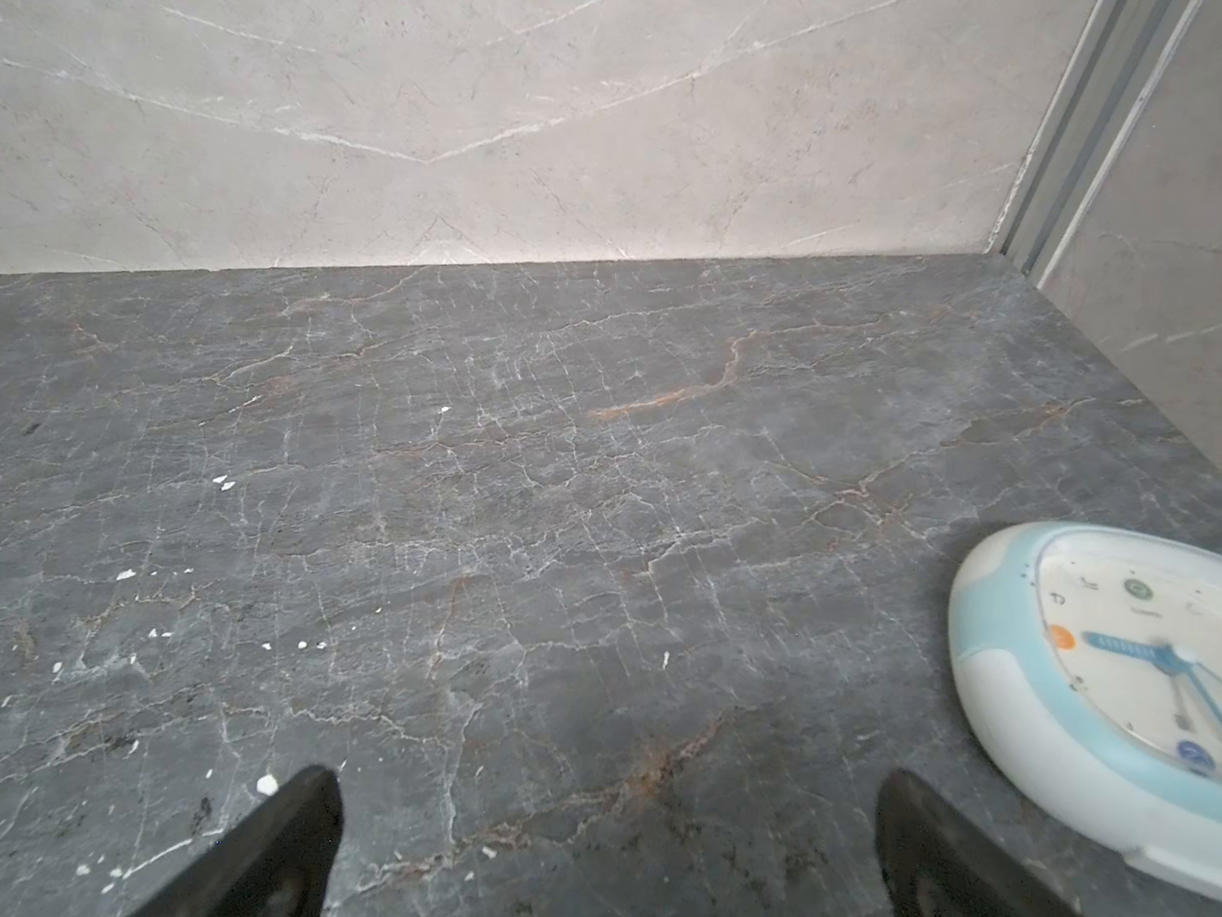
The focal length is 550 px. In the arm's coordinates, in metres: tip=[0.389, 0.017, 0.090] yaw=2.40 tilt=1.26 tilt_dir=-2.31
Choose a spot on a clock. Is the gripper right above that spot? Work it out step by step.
Clock: pixel (1172, 706)
Where the gripper would land: (611, 901)
Gap right in the image ≈ 0.156 m
Gap up in the image ≈ 0.033 m
Image right, in the arm's axes = (cos(yaw), sin(yaw)) = (cos(2.40), sin(2.40)) = (-0.737, 0.675)
Image up, in the arm's axes = (-sin(yaw), cos(yaw)) = (-0.675, -0.737)
Move = gap right · image right + gap up · image up = 0.156 · (-0.737, 0.675) + 0.033 · (-0.675, -0.737) = (-0.137, 0.081) m
New position = tip + move = (0.389, 0.017) + (-0.137, 0.081) = (0.252, 0.098) m
Length of the move = √((-0.137)² + 0.081²) = 0.159 m
Lined up (within 0.02 m)? 0.159 ≥ 0.02, so no
